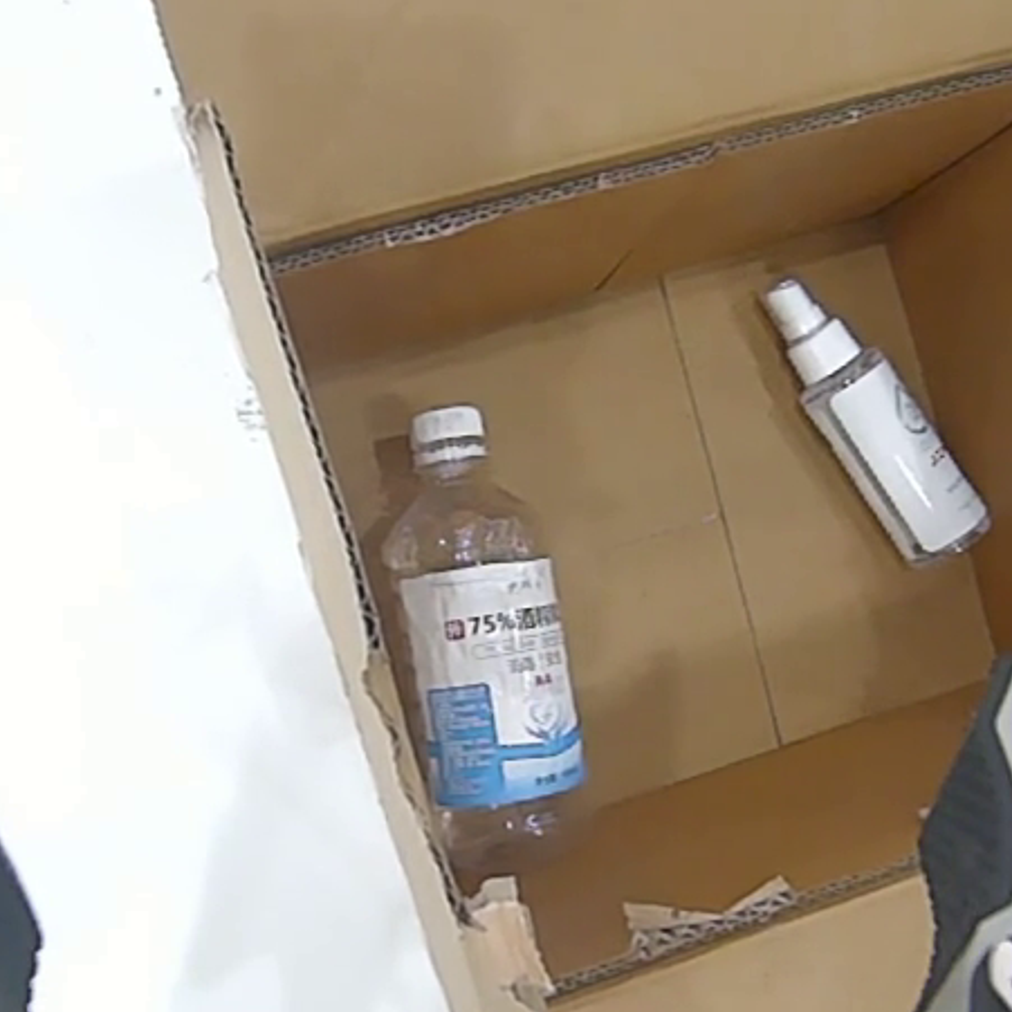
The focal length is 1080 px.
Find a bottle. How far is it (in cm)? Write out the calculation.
Pixel: (878, 429)
Endpoints: (778, 282), (957, 551)
Size in pixels = sqrt((957 - 778)**2 + (551 - 282)**2) = 323 px
Physical size ~ 14.1 cm
Depth = focal length * physical size / size in pixels = 1080 * 14.1 / 323 = 47.1 cm
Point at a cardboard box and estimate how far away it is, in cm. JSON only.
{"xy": [577, 1], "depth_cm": 28.5}
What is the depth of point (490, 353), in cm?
47.0
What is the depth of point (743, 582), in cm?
48.6
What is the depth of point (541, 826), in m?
0.42
